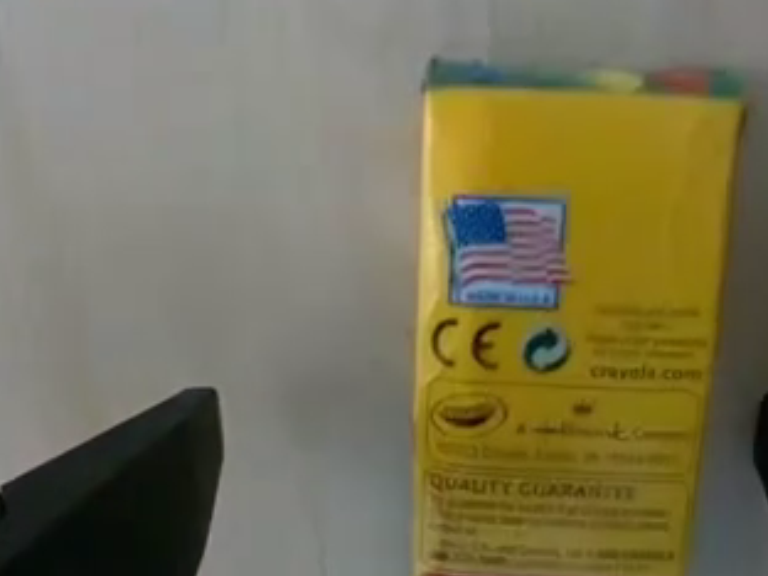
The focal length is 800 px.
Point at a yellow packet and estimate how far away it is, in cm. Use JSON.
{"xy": [574, 208], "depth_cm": 9.1}
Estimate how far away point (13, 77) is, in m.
0.11
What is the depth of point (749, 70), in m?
0.10
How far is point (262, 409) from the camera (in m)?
0.12
